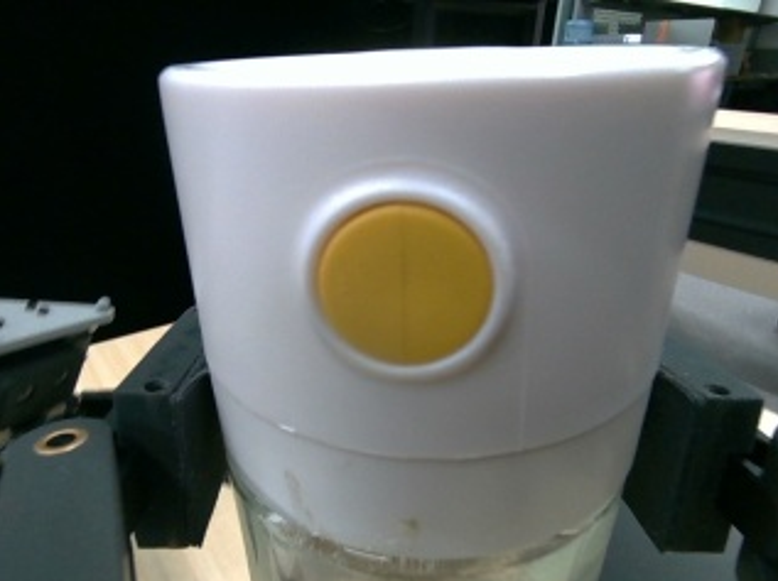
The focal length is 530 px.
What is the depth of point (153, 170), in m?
1.201
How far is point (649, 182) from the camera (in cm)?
5.2
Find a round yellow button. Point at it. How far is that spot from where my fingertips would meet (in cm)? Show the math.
Where the fingertips would meet: pixel (399, 335), depth ~ 11.2 cm
Round yellow button: pixel (403, 280), depth ~ 5.1 cm
Forward = object depth - fingertip depth = 5.1 - 11.2 = -6.1 cm
Right of the fingertips ~ -0.5 cm
Down from the fingertips ~ -1.0 cm
Total distance = sqrt(forward**2 + right**2 + down**2) = sqrt((-6.1)**2 + (-0.5)**2 + (-1.0)**2) = 6.2 cm
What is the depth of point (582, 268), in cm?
5.3
